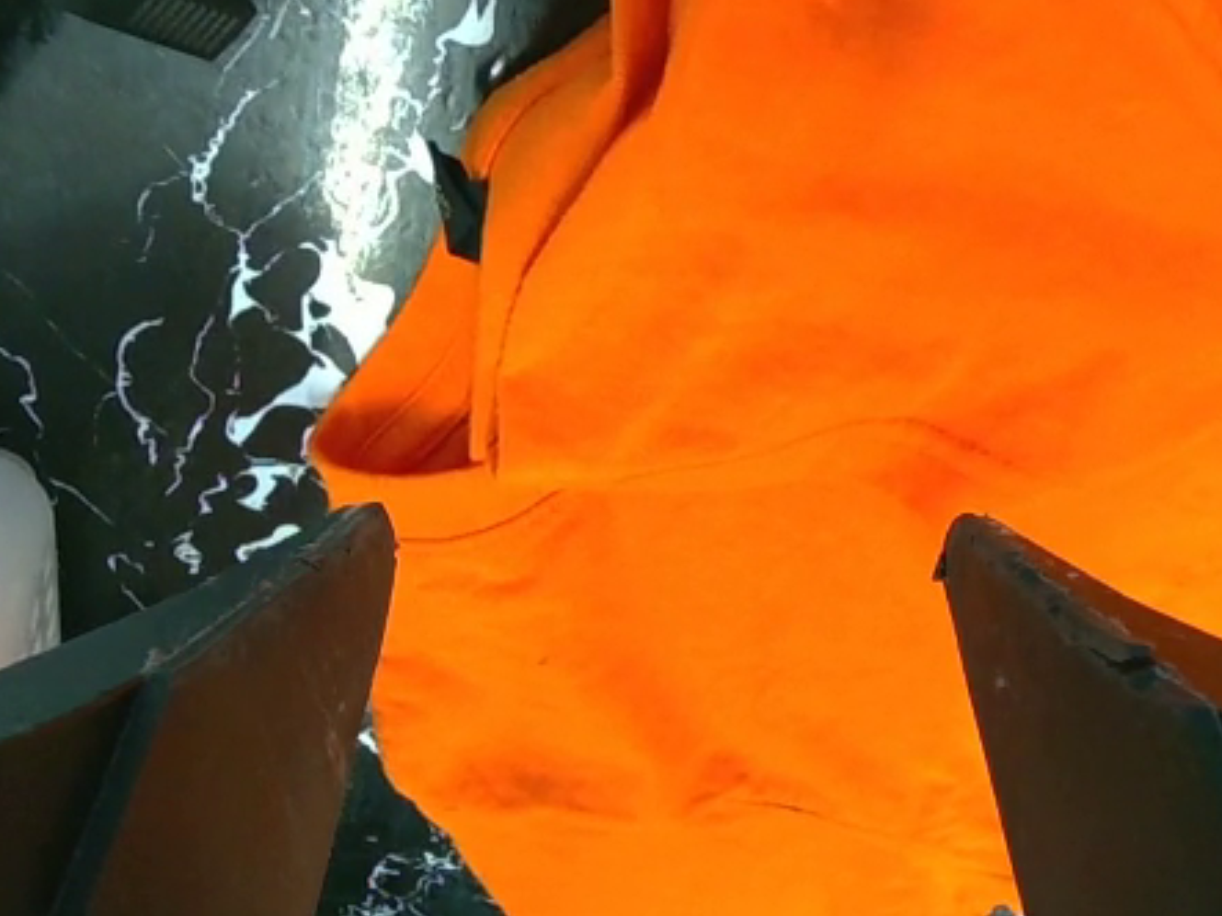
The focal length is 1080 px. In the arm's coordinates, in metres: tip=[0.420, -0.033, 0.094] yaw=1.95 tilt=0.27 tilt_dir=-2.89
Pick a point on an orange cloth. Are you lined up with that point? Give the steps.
Orange cloth: pixel (1052, 144)
Where the gripper would land: (664, 297)
Gap right in the image ≈ 0.069 m
Gap up in the image ≈ 0.030 m
Image right, in the arm's axes = (cos(yaw), sin(yaw)) = (cos(1.95), sin(1.95)) = (-0.370, 0.929)
Image up, in the arm's axes = (-sin(yaw), cos(yaw)) = (-0.929, -0.370)
Move = gap right × image right + gap up × image up = 0.069 × (-0.370, 0.929) + 0.030 × (-0.929, -0.370) = (-0.053, 0.053) m
New position = tip + move = (0.420, -0.033) + (-0.053, 0.053) = (0.367, 0.020) m
Length of the move = √((-0.053)² + 0.053²) = 0.075 m
Lined up (within 0.02 m)? 0.075 ≥ 0.02, so no
